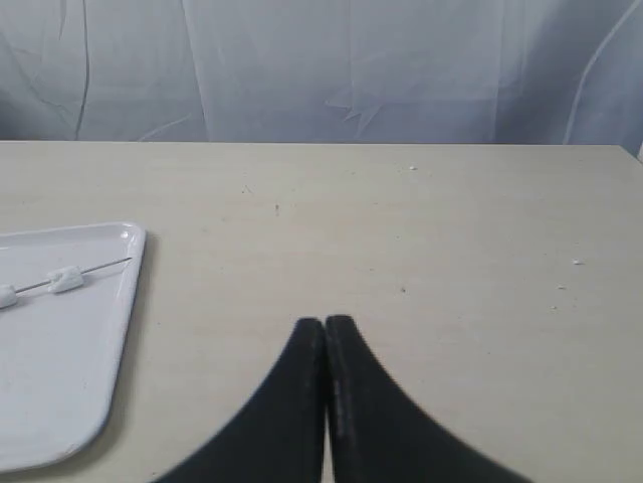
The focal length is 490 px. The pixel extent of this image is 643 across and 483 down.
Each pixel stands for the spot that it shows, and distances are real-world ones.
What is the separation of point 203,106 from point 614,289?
25.81 inches

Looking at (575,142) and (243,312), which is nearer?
(243,312)

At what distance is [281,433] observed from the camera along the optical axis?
7.1cm

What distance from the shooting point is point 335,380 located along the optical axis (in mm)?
89

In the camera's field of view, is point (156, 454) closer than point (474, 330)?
Yes

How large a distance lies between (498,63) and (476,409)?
0.540 meters

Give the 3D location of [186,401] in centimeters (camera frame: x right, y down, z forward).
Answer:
(-8.7, 11.8, 32.4)

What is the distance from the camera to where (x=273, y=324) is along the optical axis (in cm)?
38.3

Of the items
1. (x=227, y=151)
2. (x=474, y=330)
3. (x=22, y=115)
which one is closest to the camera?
(x=474, y=330)

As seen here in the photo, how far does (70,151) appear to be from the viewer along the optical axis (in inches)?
26.60

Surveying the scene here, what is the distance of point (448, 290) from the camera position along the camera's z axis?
41.3 centimetres

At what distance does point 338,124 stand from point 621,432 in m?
0.594

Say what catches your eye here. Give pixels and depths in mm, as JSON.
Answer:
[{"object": "tray", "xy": [60, 373], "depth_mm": 343}]

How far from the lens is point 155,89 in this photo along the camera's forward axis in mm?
834

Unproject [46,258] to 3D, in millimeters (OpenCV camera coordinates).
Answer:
(-250, 34, 457)

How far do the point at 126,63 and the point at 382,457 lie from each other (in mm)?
873

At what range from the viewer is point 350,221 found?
1.665 feet

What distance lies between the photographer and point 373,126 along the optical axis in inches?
31.11
